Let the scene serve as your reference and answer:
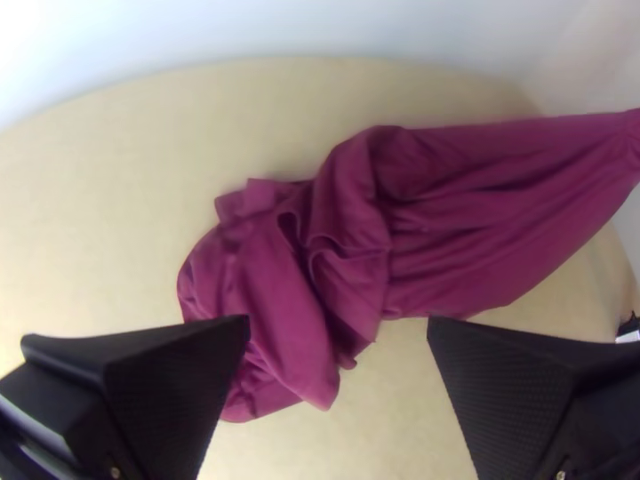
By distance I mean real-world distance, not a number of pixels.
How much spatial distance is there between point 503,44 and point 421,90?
522mm

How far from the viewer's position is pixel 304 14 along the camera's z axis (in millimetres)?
451

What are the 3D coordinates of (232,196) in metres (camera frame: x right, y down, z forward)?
(-0.081, -0.041, 0.274)

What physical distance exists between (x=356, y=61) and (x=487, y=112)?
279 mm

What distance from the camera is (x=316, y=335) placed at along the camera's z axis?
8.39 inches

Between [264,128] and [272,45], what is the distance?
289 mm

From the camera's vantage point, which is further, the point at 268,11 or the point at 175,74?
the point at 268,11

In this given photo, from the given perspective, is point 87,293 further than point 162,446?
Yes

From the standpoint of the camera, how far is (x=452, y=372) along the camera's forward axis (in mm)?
87

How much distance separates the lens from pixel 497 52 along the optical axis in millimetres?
685

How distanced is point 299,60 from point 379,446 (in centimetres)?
50.5

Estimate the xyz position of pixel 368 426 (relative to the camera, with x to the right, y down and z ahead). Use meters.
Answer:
(0.039, 0.158, 0.224)

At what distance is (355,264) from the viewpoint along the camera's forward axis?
0.237 metres

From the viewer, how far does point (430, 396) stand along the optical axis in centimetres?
24.7

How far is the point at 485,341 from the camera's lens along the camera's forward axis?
6.9cm

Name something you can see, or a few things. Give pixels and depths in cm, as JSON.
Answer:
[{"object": "t-shirt", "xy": [289, 293], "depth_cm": 21.4}]

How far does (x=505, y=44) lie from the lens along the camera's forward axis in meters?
0.656

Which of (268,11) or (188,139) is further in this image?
(268,11)
